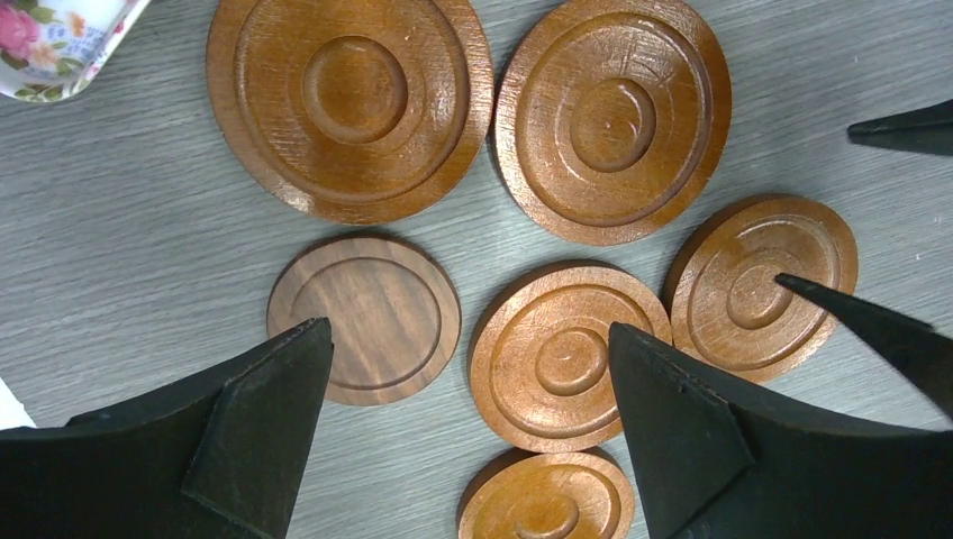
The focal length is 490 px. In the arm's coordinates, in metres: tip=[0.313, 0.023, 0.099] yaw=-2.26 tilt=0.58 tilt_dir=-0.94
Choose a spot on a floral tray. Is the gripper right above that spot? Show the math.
Floral tray: at (61, 34)
Going straight down, the gripper lands at: (442, 254)
Offset right in the image ≈ -0.139 m
Offset up in the image ≈ 0.093 m
Image right, in the arm's axes = (cos(yaw), sin(yaw)) = (cos(-2.26), sin(-2.26)) = (-0.636, -0.772)
Image up, in the arm's axes = (-sin(yaw), cos(yaw)) = (0.772, -0.636)
Move = offset right × image right + offset up × image up = -0.139 × (-0.636, -0.772) + 0.093 × (0.772, -0.636) = (0.160, 0.048) m
Target = tip + move = (0.313, 0.023) + (0.160, 0.048) = (0.473, 0.071) m
Distance to move = √(0.160² + 0.048²) = 0.167 m
Lined up (within 0.02 m)? 0.167 ≥ 0.02, so no
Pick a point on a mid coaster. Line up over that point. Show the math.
Mid coaster: at (365, 281)
Going straight down, the gripper lands at: (442, 254)
Offset right in the image ≈ -0.036 m
Offset up in the image ≈ -0.009 m
Image right, in the arm's axes = (cos(yaw), sin(yaw)) = (cos(-2.26), sin(-2.26)) = (-0.636, -0.772)
Image up, in the arm's axes = (-sin(yaw), cos(yaw)) = (0.772, -0.636)
Move = offset right × image right + offset up × image up = -0.036 × (-0.636, -0.772) + (-0.009) × (0.772, -0.636) = (0.016, 0.034) m
Target = tip + move = (0.313, 0.023) + (0.016, 0.034) = (0.329, 0.057) m
Distance to move = √(0.016² + 0.034²) = 0.038 m
Lined up before moving (within 0.02 m)? 0.038 ≥ 0.02, so no
